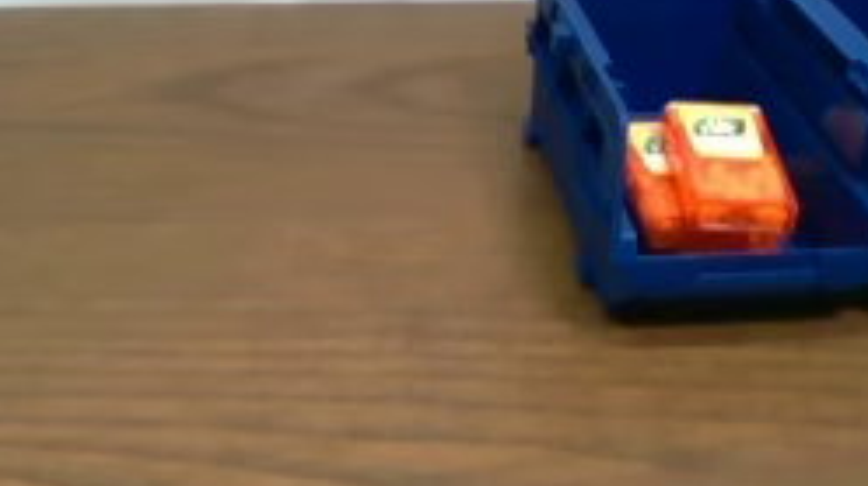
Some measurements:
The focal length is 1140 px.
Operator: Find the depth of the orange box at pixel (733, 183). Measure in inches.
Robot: Approximately 15.2 inches.
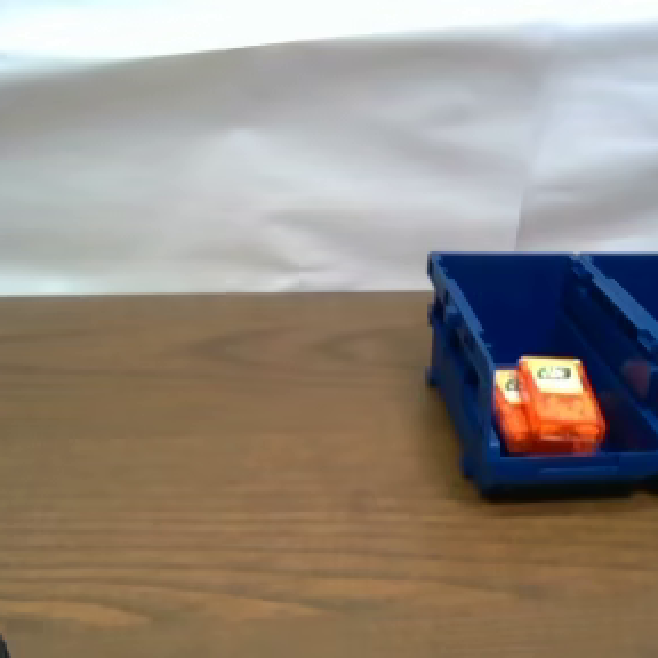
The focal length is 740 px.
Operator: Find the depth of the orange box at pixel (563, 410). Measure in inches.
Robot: Approximately 15.2 inches.
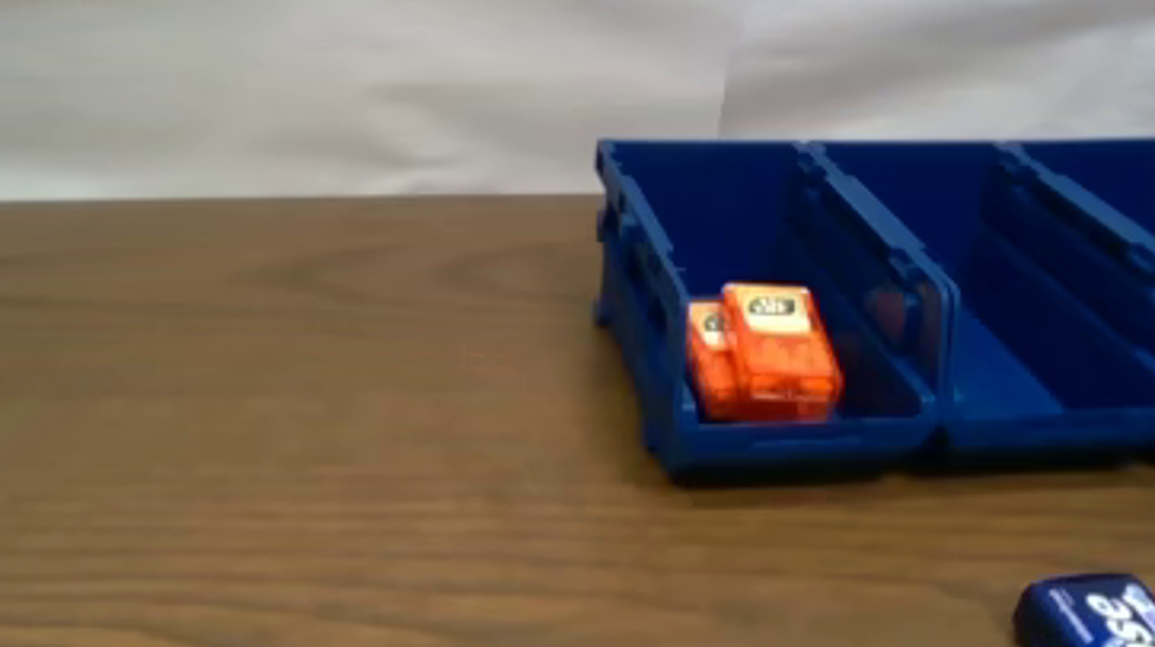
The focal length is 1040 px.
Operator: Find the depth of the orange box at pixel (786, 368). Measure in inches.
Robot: Approximately 15.1 inches.
